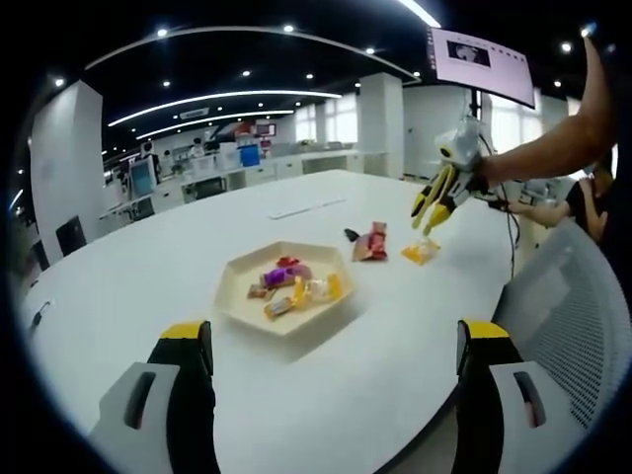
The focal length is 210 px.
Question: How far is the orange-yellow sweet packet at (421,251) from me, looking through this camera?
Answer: Roughly 14.6 inches

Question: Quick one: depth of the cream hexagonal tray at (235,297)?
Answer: Roughly 11.4 inches

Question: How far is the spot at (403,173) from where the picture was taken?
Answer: Roughly 182.4 inches

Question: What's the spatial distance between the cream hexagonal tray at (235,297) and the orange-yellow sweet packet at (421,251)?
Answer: Roughly 13.3 inches

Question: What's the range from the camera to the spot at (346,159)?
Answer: Roughly 128.0 inches

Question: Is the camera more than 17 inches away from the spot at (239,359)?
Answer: No

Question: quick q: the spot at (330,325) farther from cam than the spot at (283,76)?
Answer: No

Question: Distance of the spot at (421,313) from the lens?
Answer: Roughly 10.1 inches

